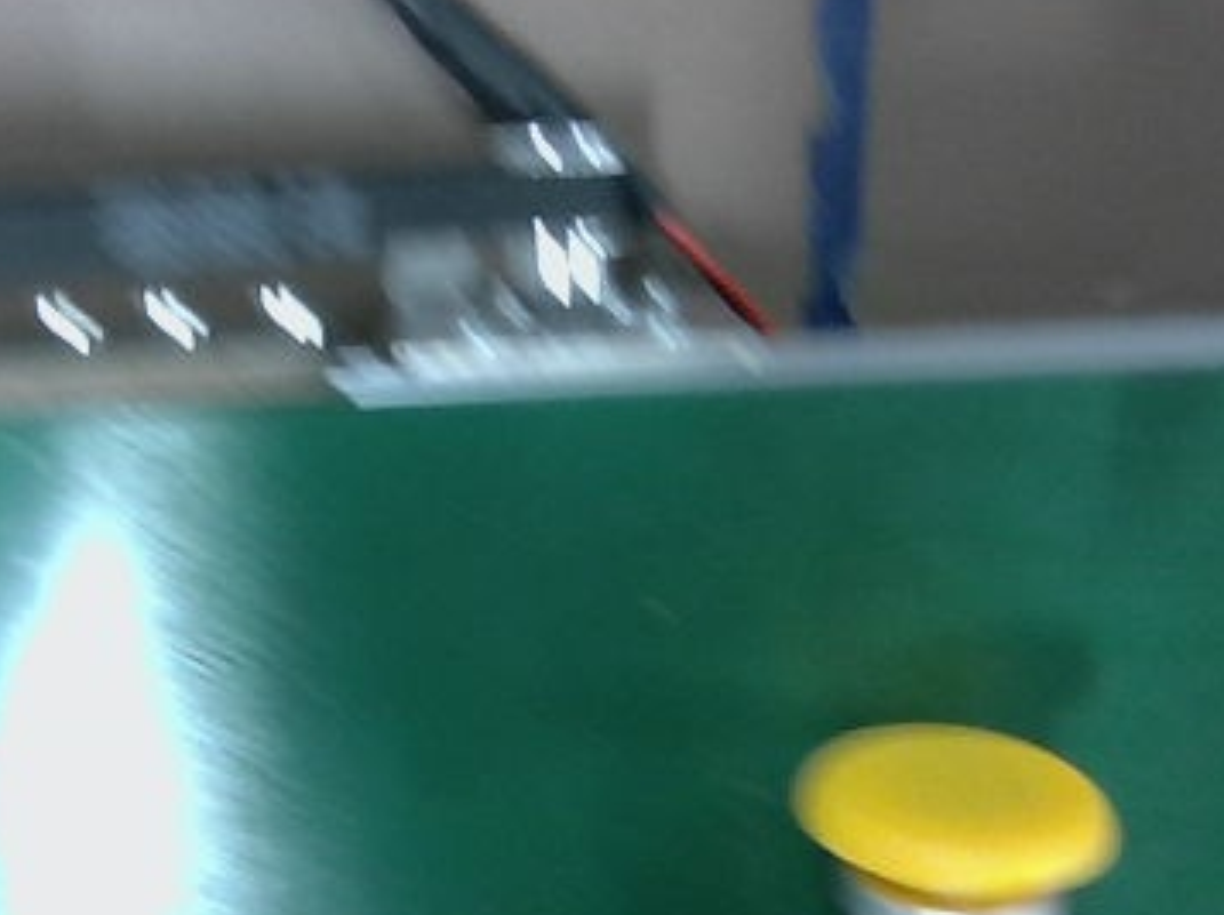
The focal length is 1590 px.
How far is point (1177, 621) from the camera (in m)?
0.218
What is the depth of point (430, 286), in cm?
22.5
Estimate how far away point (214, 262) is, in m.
0.224
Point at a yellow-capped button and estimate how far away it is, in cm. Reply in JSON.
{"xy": [958, 817], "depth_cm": 20.7}
